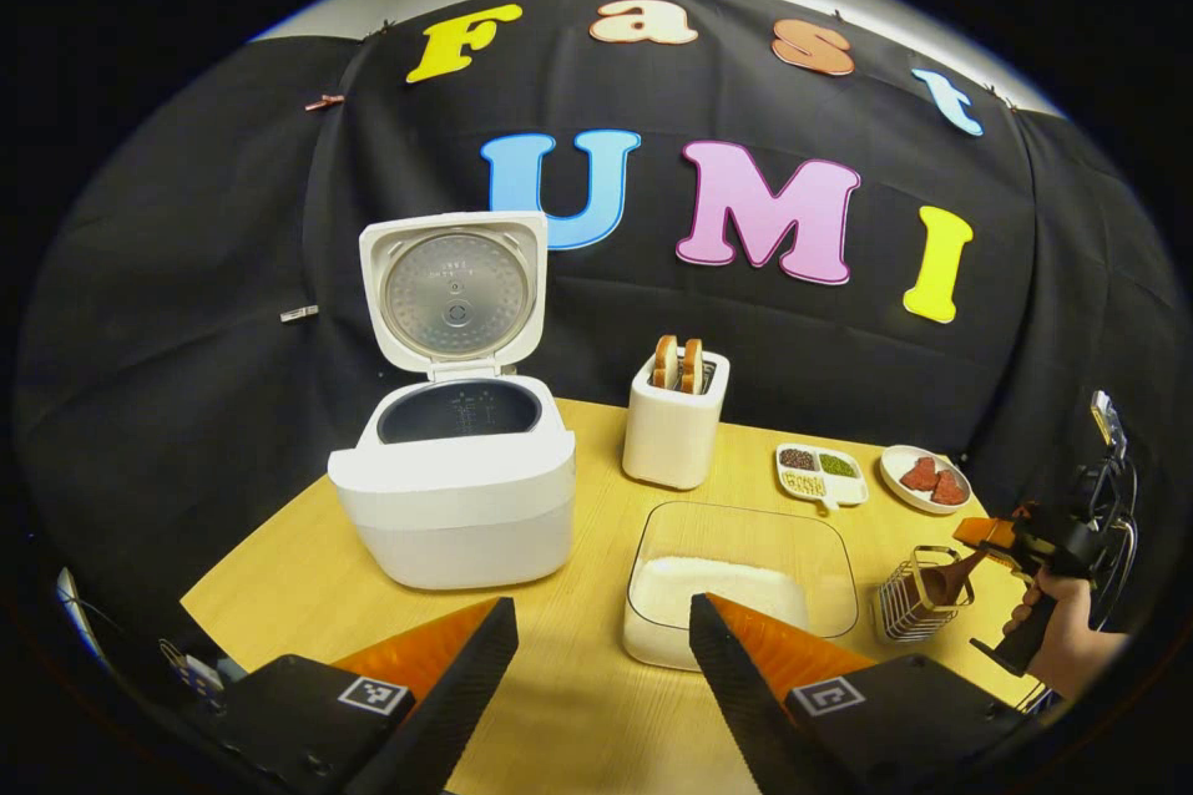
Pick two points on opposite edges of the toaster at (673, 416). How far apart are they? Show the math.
Physical span: about 12.0 cm
Endpoints: (628, 408), (717, 425)
Apparent span = sqrt((717 - 628)^2 + (425 - 408)^2) = 91 px
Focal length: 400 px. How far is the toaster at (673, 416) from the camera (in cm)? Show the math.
Depth = focal length * physical span / apparent span = 400 * 12.0 / 91 = 52.7 cm
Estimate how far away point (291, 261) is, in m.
0.671
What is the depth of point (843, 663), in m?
0.078
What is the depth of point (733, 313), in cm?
71.0
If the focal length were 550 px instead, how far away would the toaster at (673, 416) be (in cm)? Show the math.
Depth = focal length * physical span / apparent span = 550 * 12.0 / 91 = 72.5 cm
